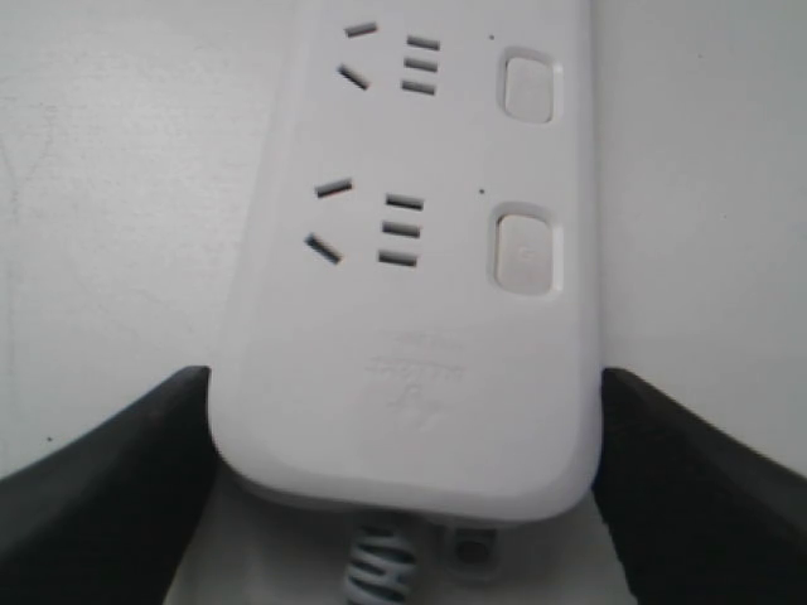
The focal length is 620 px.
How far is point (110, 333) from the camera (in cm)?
12.6
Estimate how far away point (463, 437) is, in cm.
9.5
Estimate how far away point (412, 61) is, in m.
0.124
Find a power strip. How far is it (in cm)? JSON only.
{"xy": [407, 366], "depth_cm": 9.8}
